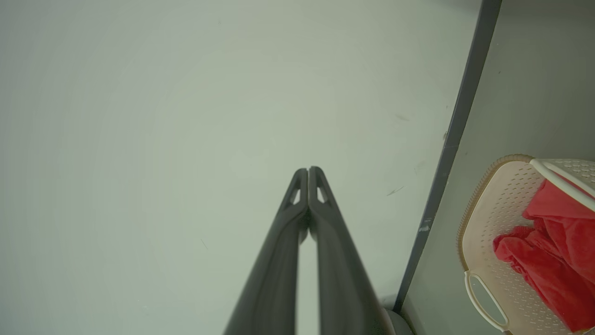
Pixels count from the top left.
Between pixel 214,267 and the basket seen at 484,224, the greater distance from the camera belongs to pixel 214,267.
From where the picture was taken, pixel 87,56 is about 40.4cm away.
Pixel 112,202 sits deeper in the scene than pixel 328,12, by 11.2cm.
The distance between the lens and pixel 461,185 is 60.9cm.
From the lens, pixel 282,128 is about 56.6cm away.
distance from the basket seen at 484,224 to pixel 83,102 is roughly 83.6cm
